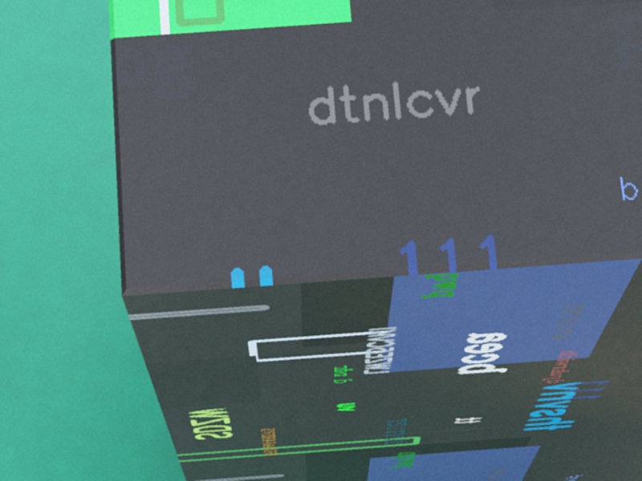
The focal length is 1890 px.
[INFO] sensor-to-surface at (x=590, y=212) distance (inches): 11.1
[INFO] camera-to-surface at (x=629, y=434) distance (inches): 15.8
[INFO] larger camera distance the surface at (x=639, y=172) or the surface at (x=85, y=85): surface at (x=85, y=85)
